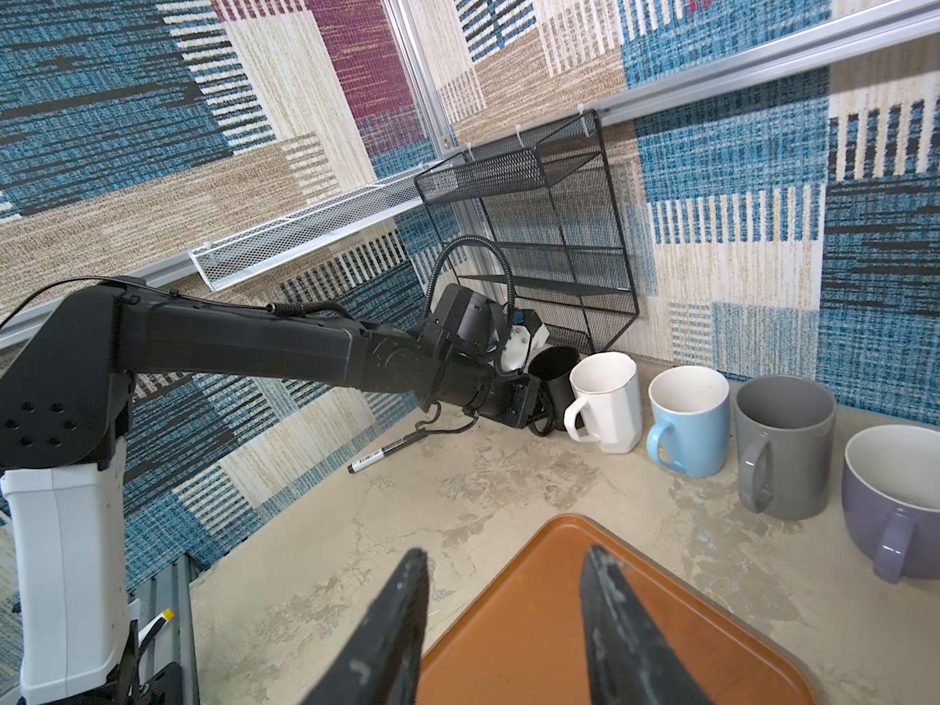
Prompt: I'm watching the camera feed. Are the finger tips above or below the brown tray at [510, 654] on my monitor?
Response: above

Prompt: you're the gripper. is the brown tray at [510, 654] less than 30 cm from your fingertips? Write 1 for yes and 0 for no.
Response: 0

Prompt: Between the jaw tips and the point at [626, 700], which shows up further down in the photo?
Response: the point at [626, 700]

